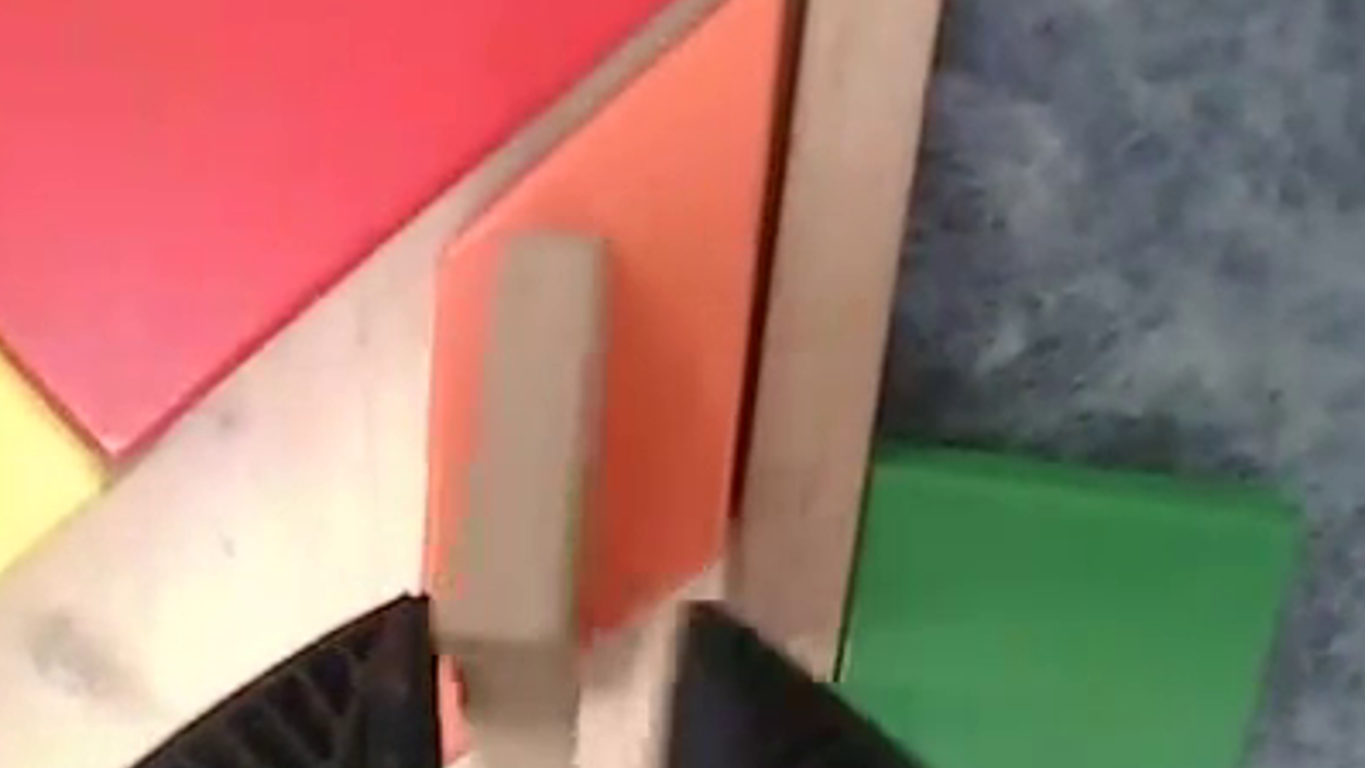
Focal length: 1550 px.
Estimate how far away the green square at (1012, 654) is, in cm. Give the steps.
True size ~ 3.3 cm
Endpoints: (853, 627), (1258, 698)
Apparent size = sqrt((1258 - 853)**2 + (698 - 627)**2) = 411 px
Depth = focal length * true size / apparent size = 1550 * 3.3 / 411 = 12.4 cm
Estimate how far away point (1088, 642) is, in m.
0.128
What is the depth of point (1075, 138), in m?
0.127
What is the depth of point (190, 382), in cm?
12.9
